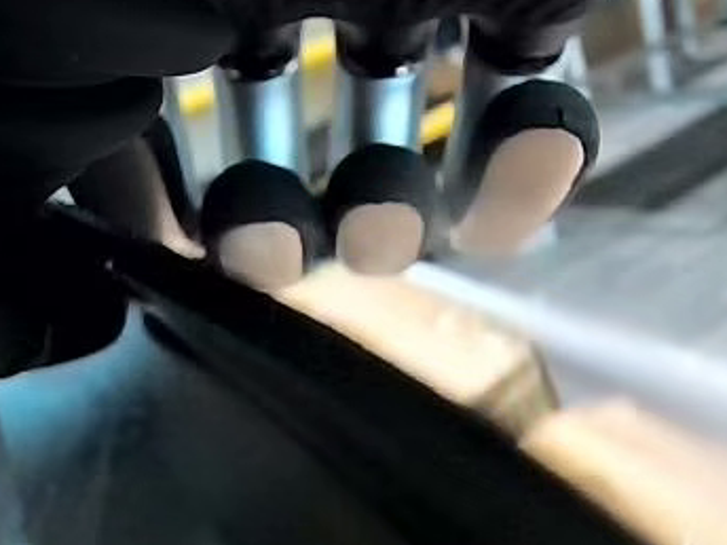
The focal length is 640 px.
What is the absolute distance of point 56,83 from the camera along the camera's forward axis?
58 millimetres

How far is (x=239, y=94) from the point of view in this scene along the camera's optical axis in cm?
11.6

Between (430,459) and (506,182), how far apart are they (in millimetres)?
63

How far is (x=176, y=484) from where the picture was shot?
103mm

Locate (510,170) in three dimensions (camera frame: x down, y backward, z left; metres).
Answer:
(-0.018, -0.117, -0.025)

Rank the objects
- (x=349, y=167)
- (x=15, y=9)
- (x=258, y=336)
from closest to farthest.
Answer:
(x=15, y=9) → (x=258, y=336) → (x=349, y=167)

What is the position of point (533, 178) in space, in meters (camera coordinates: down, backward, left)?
(-0.016, -0.117, -0.029)

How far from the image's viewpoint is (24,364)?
0.279ft

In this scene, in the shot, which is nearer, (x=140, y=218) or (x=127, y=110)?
(x=127, y=110)

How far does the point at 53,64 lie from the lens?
5.5cm

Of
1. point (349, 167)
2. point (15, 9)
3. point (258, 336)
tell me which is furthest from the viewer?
point (349, 167)

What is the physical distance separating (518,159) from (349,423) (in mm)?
59

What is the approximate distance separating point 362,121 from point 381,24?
0.093 feet

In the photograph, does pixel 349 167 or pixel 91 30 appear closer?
pixel 91 30

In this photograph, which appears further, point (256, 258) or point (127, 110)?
point (256, 258)

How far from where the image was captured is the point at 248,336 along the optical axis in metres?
0.087

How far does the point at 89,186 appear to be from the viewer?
0.338ft

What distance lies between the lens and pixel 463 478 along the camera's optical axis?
6.9 cm

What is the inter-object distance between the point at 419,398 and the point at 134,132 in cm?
4.5

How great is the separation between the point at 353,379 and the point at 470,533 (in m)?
0.021

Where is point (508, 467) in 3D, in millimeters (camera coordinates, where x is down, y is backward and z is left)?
(20, -68, -14)

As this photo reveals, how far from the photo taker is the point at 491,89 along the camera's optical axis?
11.0 centimetres
